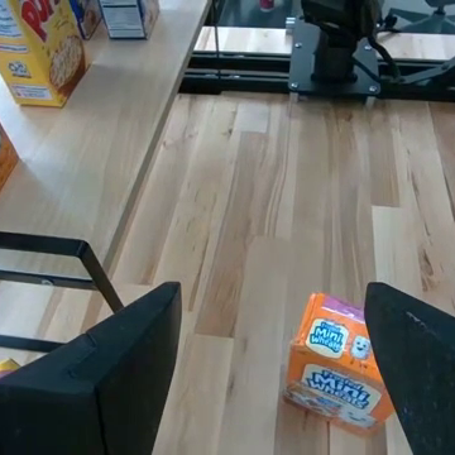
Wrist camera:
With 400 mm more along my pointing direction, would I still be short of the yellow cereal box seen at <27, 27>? no
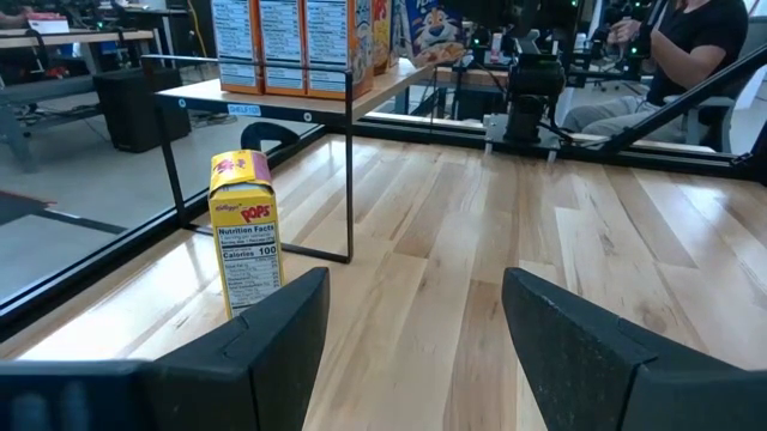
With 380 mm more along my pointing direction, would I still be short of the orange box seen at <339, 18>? no
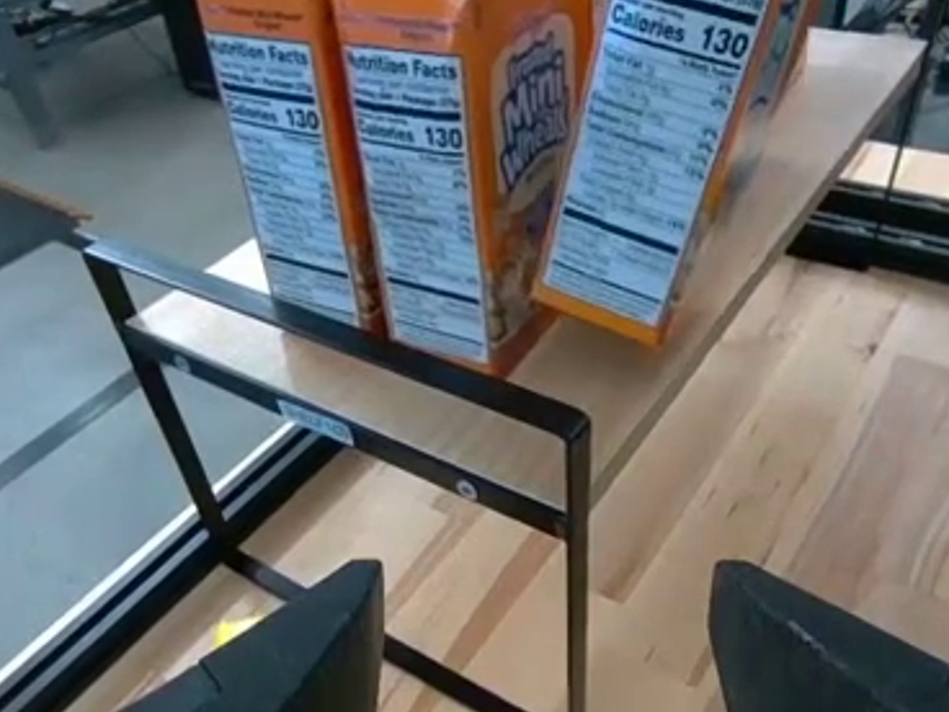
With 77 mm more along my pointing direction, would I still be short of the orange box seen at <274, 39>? yes
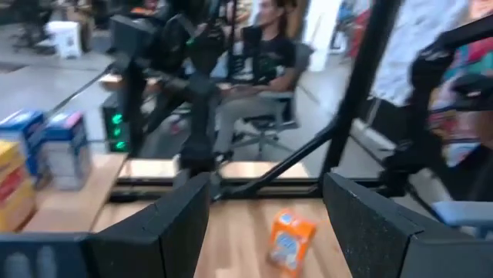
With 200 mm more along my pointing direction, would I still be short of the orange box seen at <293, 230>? yes
